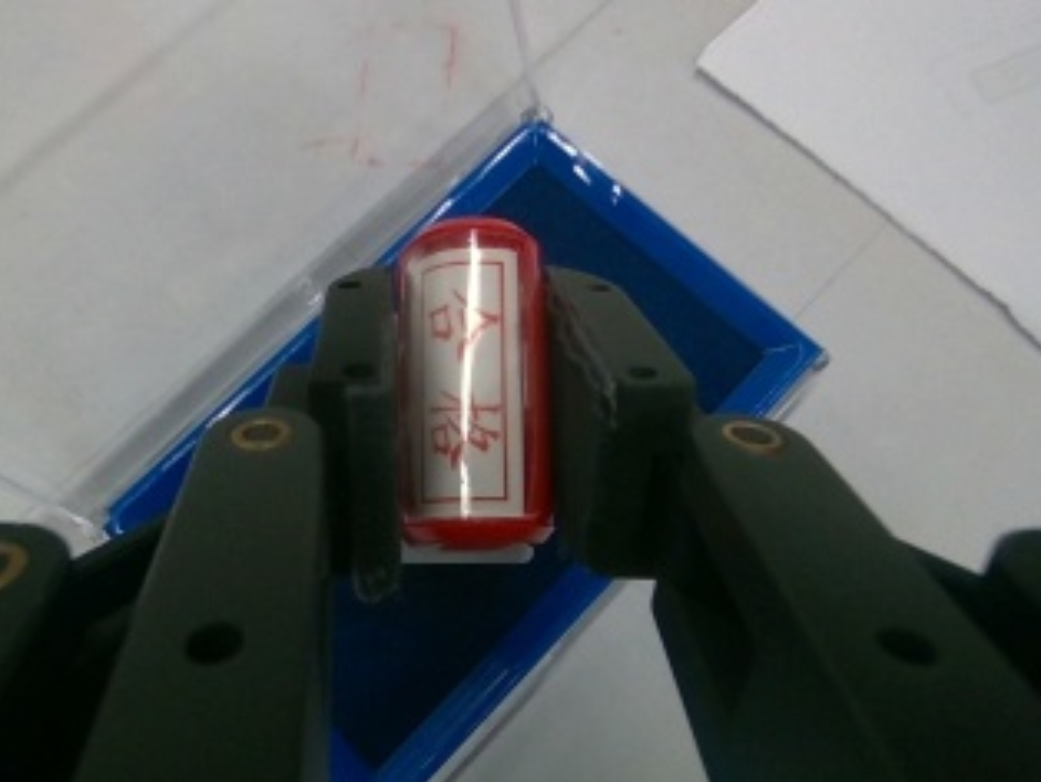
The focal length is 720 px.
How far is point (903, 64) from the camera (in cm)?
18.2
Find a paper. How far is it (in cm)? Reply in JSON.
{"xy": [939, 150], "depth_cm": 17.6}
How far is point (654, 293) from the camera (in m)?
0.157
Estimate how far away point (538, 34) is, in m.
0.191
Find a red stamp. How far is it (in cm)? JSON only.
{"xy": [472, 395], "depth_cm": 10.3}
